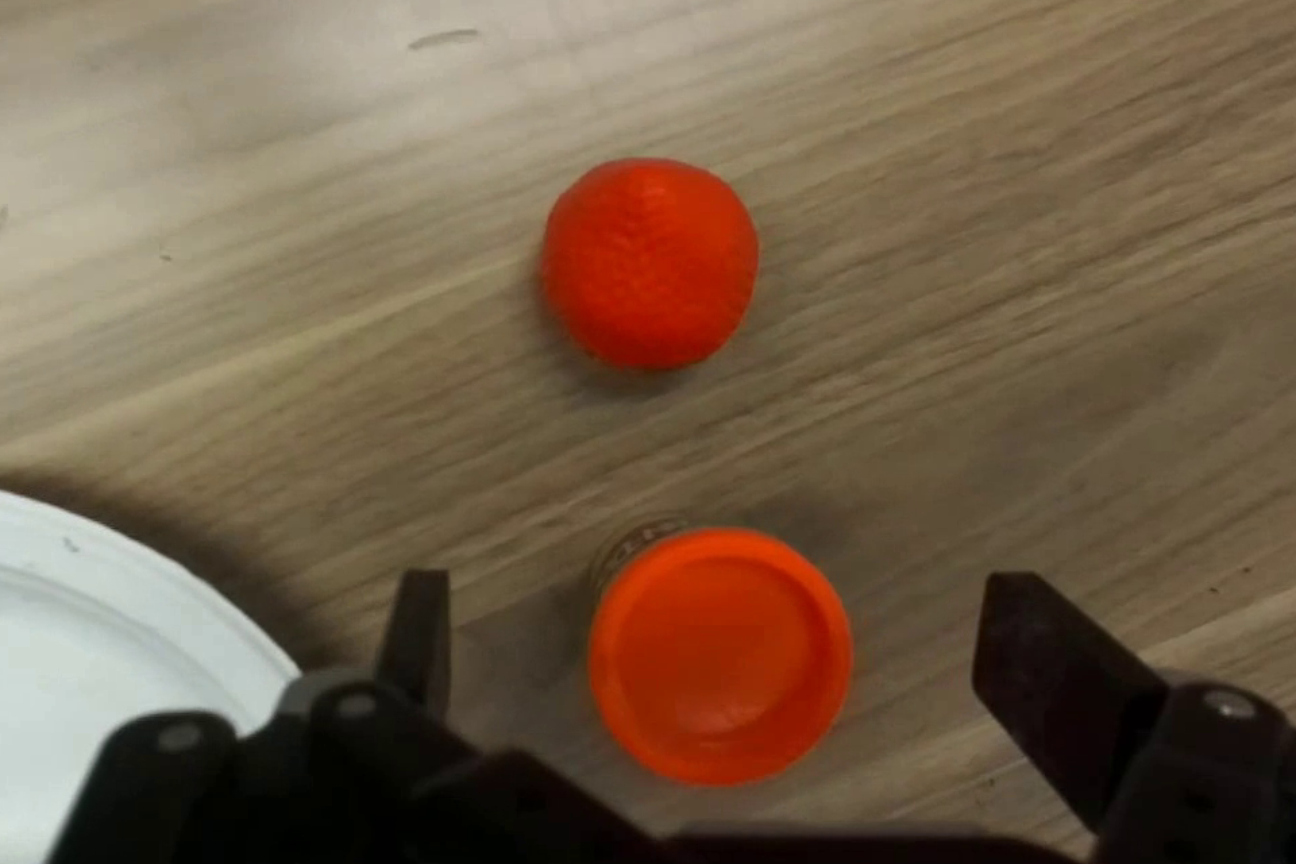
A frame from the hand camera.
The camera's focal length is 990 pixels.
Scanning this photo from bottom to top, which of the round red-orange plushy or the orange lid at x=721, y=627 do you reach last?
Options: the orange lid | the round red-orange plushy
the round red-orange plushy
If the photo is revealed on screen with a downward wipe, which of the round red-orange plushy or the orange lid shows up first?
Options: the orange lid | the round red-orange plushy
the round red-orange plushy
